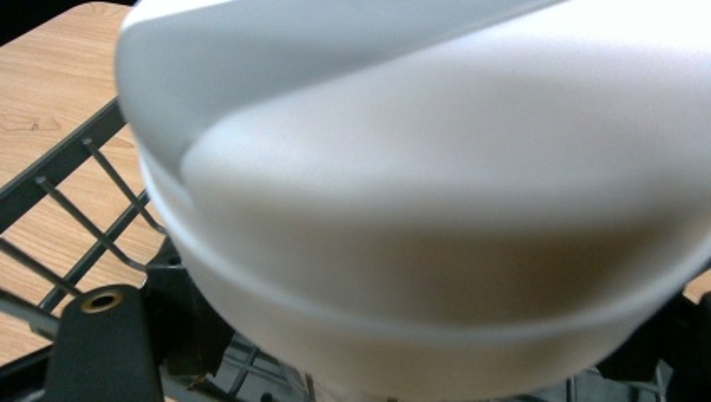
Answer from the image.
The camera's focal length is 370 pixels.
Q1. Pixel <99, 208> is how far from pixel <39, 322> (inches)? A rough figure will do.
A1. 8 inches

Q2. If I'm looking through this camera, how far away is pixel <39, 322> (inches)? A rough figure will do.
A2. 3 inches

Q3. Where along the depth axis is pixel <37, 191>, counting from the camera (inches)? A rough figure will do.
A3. 5 inches

